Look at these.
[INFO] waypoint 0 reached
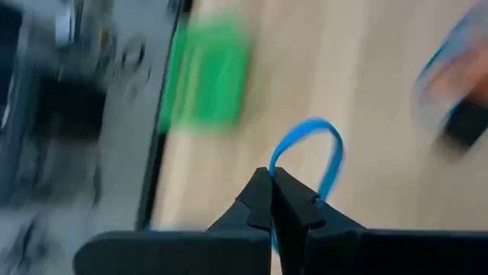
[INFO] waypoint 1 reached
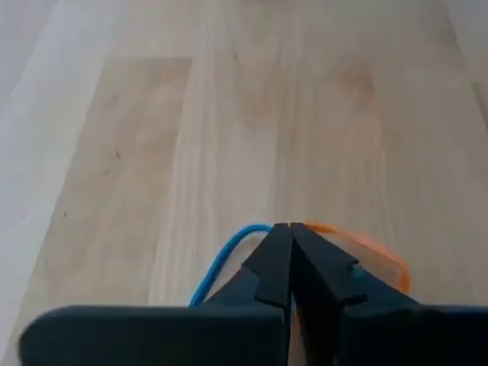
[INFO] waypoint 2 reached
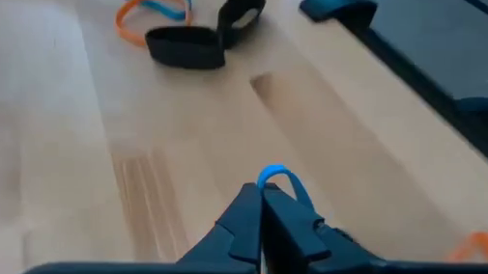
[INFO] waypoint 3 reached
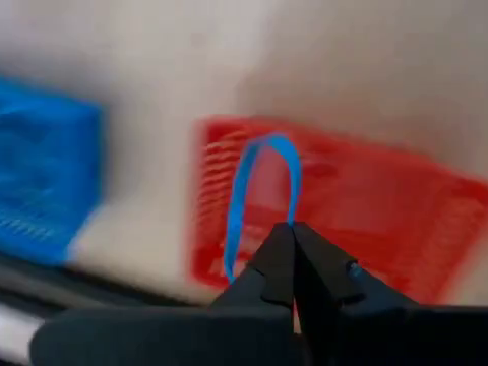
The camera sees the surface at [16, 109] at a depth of 22.4 cm.
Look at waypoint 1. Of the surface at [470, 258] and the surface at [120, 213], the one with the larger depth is the surface at [120, 213].
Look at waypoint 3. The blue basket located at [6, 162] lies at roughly 25.0 cm from the camera.
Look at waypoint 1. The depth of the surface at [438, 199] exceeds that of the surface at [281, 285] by 6.3 cm.
